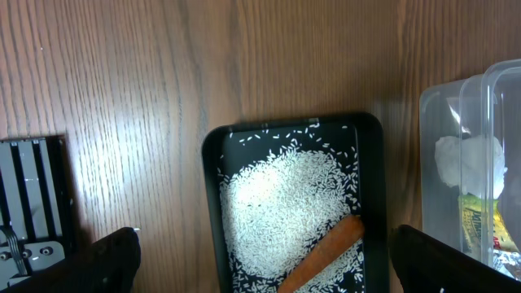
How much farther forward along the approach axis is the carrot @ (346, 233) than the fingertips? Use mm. 156
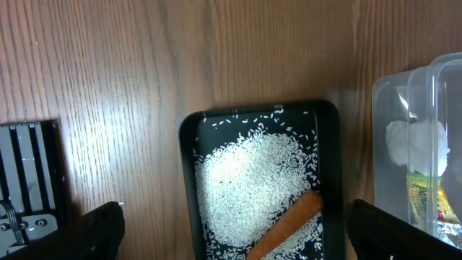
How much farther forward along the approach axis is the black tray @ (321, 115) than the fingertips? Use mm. 210
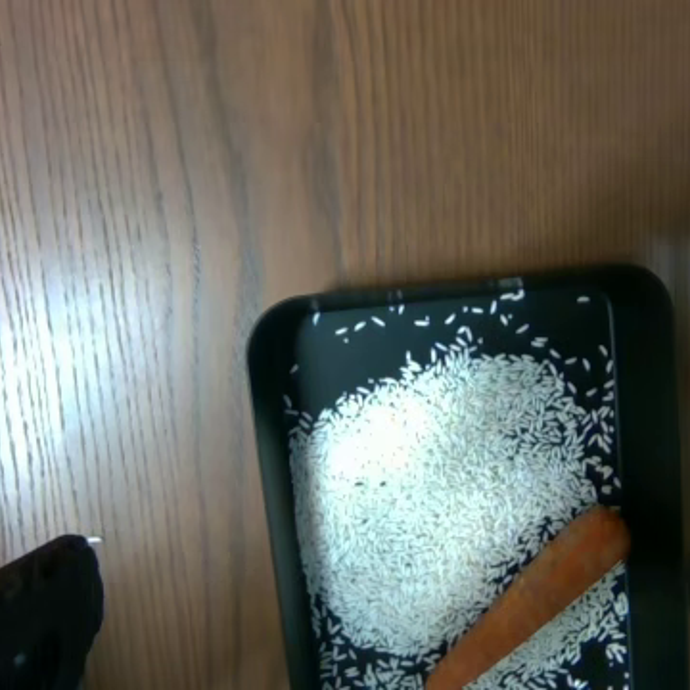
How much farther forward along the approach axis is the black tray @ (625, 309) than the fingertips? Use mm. 210
